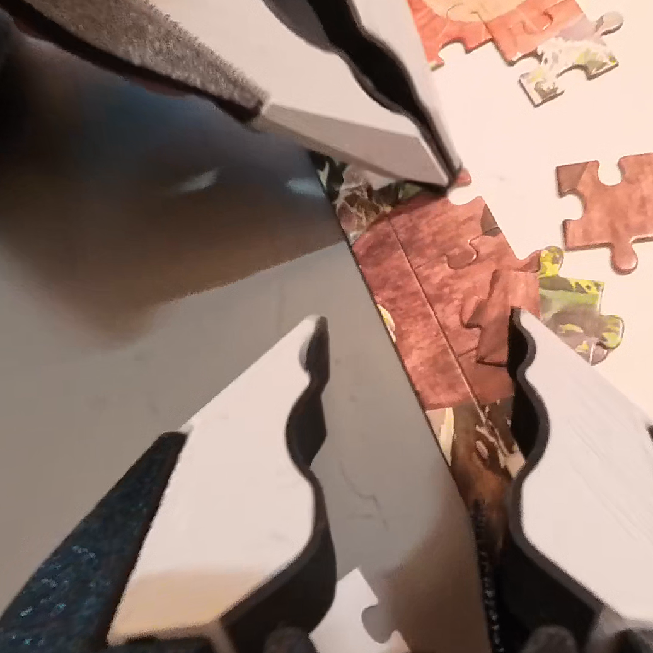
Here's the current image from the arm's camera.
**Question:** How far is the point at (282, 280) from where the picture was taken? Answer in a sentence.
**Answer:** It's roughly 0.186 metres from the lens.

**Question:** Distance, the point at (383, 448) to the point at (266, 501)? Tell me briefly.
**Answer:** Somewhere around 0.080 metres.

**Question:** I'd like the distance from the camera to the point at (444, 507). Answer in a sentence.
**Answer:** The point at (444, 507) sits about 0.141 metres away.

